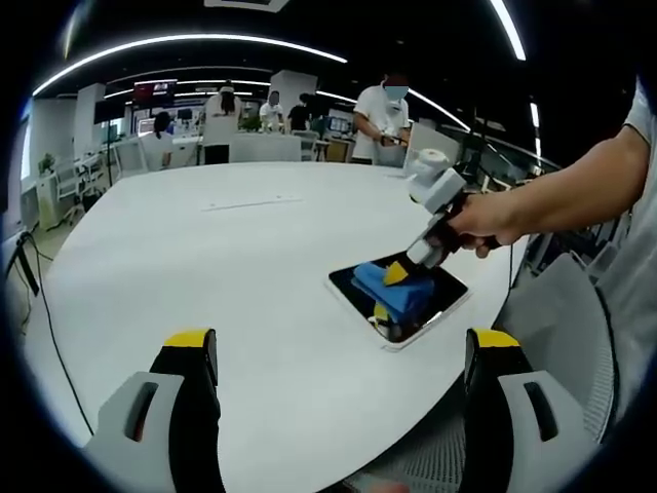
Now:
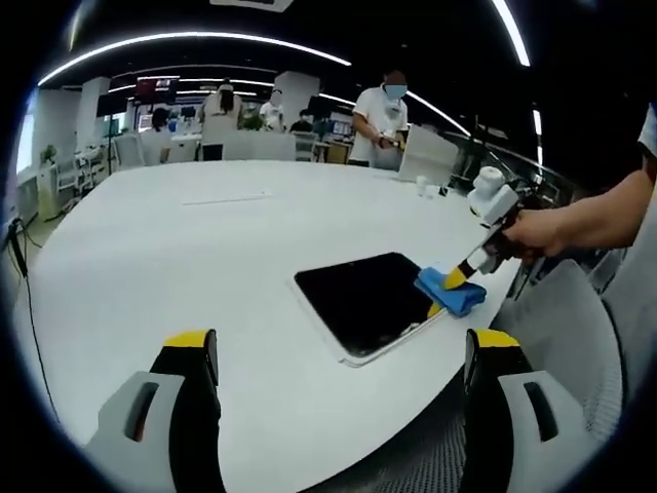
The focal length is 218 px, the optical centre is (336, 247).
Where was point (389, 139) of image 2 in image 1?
[390, 137]
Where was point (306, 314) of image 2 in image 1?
[341, 310]
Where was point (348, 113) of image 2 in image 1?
[345, 110]
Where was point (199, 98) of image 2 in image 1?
[195, 99]
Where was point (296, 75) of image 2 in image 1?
[292, 74]
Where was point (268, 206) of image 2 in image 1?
[285, 209]
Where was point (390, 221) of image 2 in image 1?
[401, 219]
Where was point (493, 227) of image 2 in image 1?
moved
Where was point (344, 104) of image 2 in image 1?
[341, 100]
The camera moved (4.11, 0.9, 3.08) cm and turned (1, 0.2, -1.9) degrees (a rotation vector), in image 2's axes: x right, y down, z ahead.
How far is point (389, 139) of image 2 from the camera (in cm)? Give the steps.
Same point in image 1: (390, 137)
Lens distortion: too large to triangulate
Depth ~ 136.8 cm
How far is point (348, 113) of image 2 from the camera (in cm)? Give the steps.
Same point in image 1: (345, 110)
Lens distortion: too large to triangulate
Depth ~ 456.2 cm
